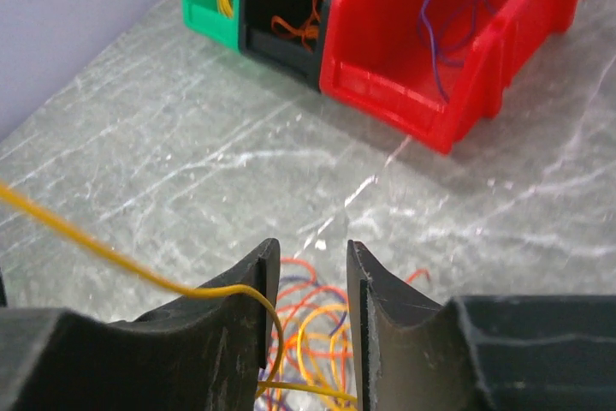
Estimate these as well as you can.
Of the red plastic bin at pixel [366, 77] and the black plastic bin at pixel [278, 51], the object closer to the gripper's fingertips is the red plastic bin.
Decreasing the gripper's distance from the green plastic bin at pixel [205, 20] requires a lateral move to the left.
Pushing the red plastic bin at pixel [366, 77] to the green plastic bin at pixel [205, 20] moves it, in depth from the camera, farther
